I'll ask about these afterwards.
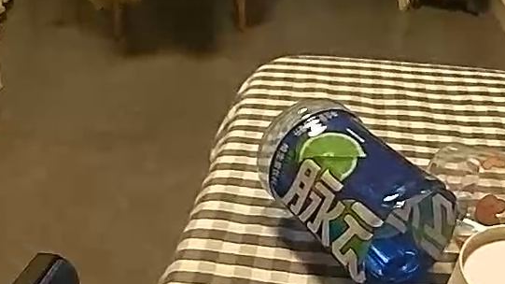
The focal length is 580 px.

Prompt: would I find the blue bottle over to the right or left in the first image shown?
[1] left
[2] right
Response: 2

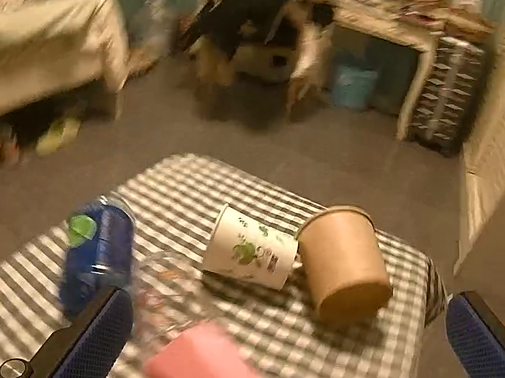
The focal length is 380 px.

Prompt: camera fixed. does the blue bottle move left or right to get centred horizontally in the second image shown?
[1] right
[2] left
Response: 1

